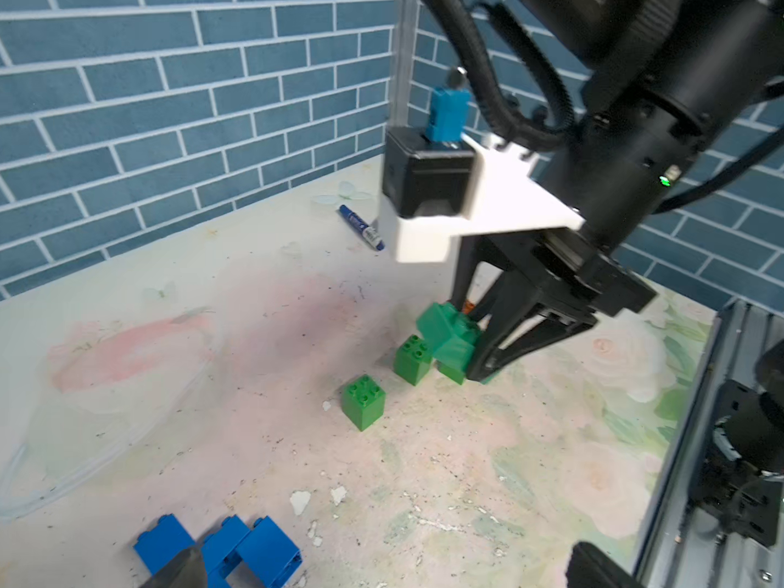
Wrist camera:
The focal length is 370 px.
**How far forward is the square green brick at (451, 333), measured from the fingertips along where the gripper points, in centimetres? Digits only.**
14.3

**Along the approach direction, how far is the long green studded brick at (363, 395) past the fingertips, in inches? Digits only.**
9.6

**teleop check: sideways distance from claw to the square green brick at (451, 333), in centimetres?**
right by 4.0

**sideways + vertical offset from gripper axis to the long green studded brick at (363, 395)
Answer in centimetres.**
left by 2.3, down by 12.6

